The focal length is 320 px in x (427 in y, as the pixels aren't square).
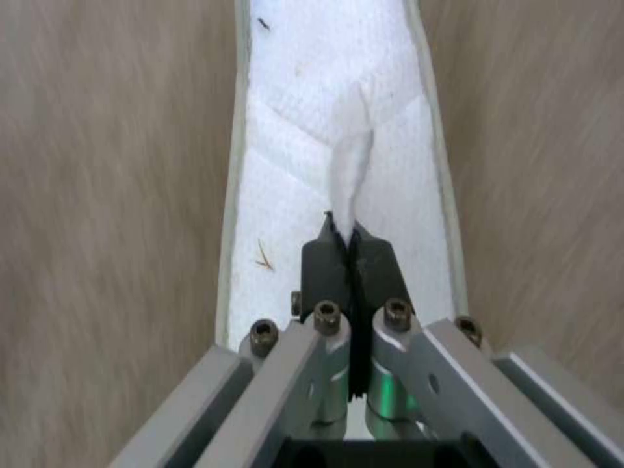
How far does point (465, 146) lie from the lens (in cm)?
23.1

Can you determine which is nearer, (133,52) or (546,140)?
(546,140)

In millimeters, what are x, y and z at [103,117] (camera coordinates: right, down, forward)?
(-231, -98, 347)

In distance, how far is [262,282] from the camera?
8.27 inches

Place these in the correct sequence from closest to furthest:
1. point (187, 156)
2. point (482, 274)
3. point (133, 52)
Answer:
point (482, 274)
point (187, 156)
point (133, 52)

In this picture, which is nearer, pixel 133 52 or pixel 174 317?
pixel 174 317

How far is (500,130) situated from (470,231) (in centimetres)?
6.2

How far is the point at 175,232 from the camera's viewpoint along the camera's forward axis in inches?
11.13

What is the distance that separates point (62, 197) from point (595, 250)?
1.519 ft

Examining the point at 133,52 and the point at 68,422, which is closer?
the point at 68,422

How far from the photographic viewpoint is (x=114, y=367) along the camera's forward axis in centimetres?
26.6

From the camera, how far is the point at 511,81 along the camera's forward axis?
0.234 meters

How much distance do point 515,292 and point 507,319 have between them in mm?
14

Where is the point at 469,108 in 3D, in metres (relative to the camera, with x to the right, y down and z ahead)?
(0.119, -0.072, 0.238)

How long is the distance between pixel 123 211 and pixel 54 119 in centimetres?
16.0

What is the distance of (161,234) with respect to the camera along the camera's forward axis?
287 mm

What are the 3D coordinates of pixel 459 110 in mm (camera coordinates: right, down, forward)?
(112, -71, 239)

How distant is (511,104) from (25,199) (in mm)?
481

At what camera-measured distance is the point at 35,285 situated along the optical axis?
1.027 feet

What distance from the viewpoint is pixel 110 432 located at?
9.92 inches

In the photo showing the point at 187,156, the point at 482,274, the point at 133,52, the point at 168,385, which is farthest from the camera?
the point at 133,52

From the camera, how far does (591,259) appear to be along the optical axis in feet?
0.634

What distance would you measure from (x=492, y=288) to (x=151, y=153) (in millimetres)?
311
